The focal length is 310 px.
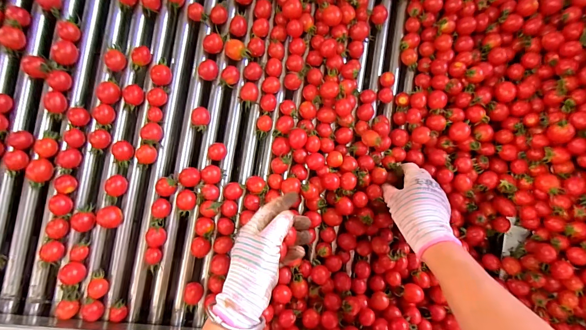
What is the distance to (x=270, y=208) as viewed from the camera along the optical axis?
15.73 inches

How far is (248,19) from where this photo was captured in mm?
482

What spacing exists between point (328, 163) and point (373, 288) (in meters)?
0.217

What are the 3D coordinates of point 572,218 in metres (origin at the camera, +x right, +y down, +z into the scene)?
(0.413, 0.079, 0.454)

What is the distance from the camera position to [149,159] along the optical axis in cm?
44.6

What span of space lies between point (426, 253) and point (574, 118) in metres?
0.313

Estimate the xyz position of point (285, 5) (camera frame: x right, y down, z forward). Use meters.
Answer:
(-0.012, -0.242, 0.465)

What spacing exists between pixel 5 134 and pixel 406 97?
590mm

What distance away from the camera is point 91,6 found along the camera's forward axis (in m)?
0.441

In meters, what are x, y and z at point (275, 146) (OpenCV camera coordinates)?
(-0.026, -0.029, 0.471)

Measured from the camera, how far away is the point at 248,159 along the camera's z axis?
0.484 metres

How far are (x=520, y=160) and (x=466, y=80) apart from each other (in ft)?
0.513

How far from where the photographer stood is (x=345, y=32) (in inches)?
19.38

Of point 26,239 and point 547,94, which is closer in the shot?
point 26,239

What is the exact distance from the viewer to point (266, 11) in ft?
1.542

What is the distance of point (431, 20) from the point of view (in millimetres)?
513

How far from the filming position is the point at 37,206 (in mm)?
429

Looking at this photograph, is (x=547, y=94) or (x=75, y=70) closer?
(x=75, y=70)

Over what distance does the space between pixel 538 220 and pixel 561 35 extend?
0.941 feet

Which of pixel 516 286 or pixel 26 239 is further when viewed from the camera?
pixel 516 286

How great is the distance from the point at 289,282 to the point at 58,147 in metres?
0.382
